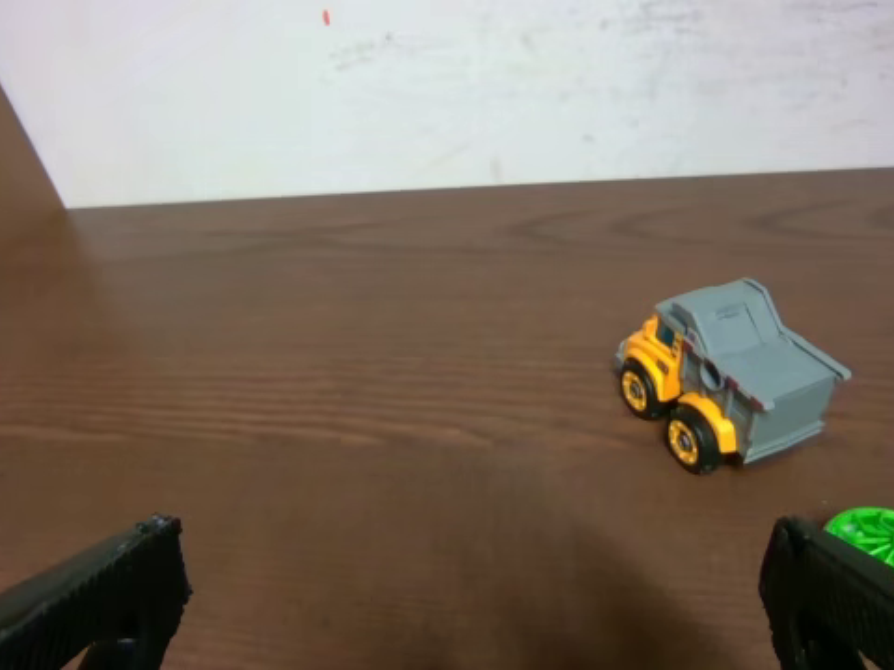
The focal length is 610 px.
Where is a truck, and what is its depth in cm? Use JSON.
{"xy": [723, 373], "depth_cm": 26.6}
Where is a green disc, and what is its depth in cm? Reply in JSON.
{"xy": [889, 533], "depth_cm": 23.7}
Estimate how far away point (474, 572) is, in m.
0.267
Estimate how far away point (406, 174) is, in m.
0.611
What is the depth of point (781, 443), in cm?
27.8
